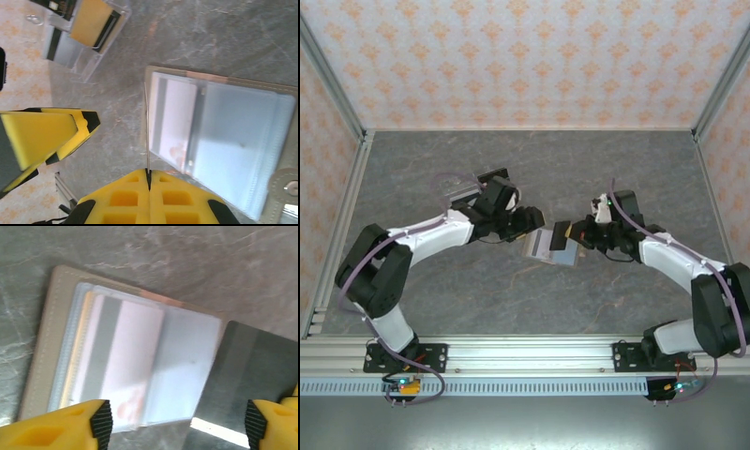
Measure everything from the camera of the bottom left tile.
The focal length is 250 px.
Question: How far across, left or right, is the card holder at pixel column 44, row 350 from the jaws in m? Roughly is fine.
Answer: Left by 0.08 m.

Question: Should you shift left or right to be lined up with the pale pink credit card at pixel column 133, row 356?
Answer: Left.

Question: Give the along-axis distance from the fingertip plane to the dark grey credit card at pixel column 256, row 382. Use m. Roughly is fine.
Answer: 0.04 m.

